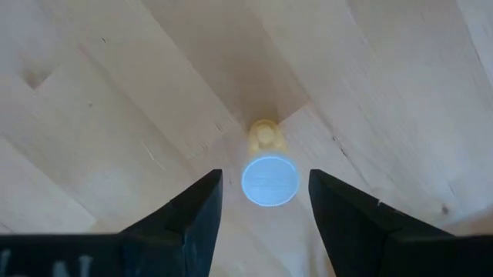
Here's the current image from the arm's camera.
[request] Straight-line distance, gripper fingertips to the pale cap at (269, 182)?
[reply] About 2 mm.
